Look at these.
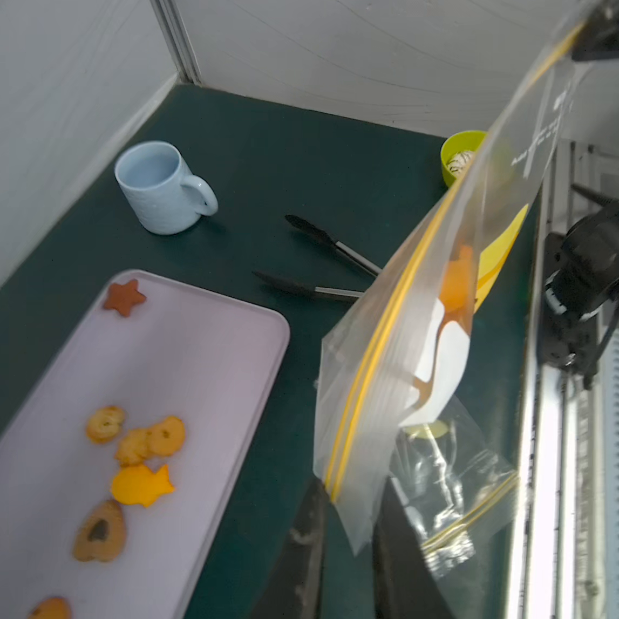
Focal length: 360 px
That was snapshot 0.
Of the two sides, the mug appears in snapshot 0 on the left.
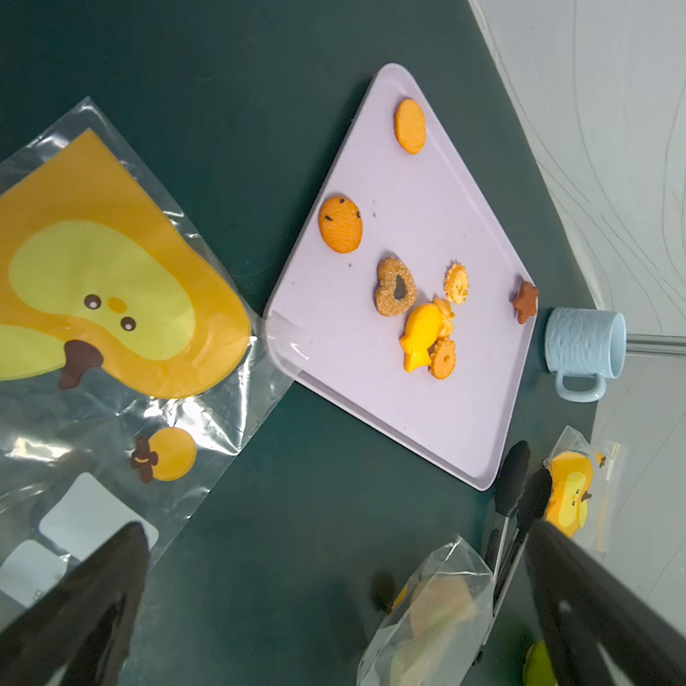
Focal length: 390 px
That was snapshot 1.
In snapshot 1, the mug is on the right.
